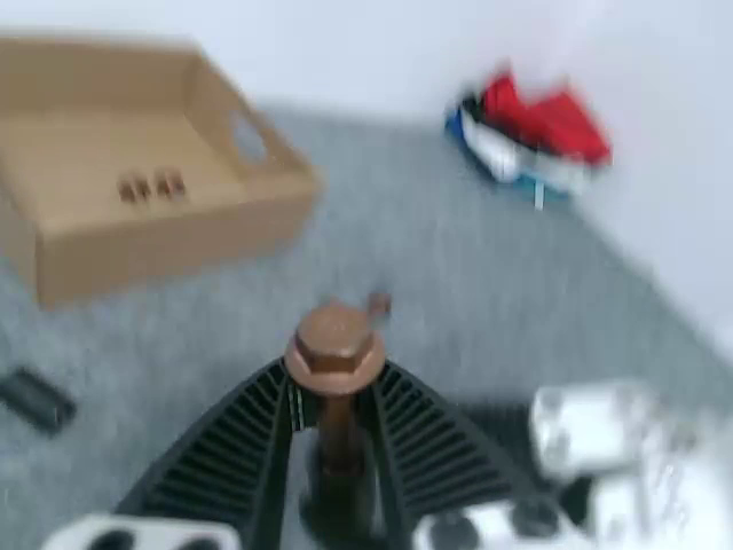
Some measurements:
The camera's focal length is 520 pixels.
(1) 900 millimetres — is the spot at pixel [148, 45] closer than that to the camera? Write 1 for yes and 0 for no.
Solution: 1
(2) Can you tell if the bolt at [335, 345] is closer to the camera than the spot at pixel [534, 241]? Write 1 for yes and 0 for no.
Solution: 1
(3) distance camera the spot at pixel [203, 363]
(Unit: millimeters) No need to be exact.
Solution: 309 millimetres.
(4) What's the depth of the spot at pixel [379, 45] in this frame (millimeters)? No need to be exact.
Solution: 573 millimetres.
